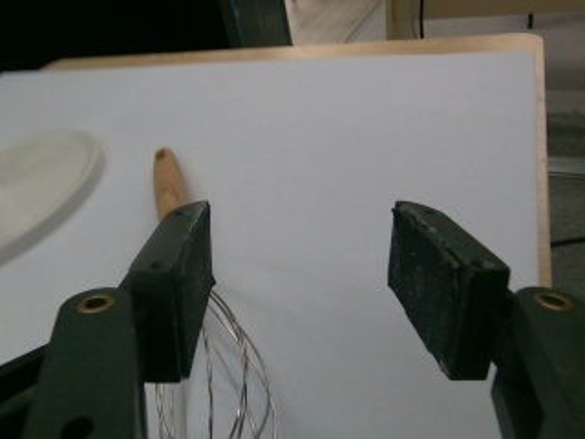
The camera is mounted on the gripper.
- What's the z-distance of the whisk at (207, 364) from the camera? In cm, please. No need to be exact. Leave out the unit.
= 19
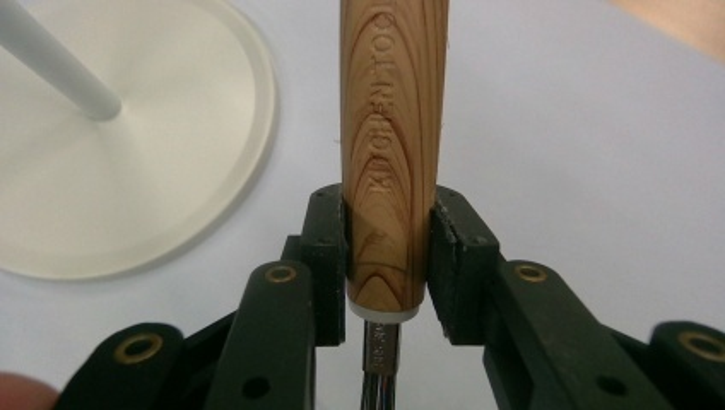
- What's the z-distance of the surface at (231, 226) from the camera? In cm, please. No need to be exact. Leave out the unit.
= 22
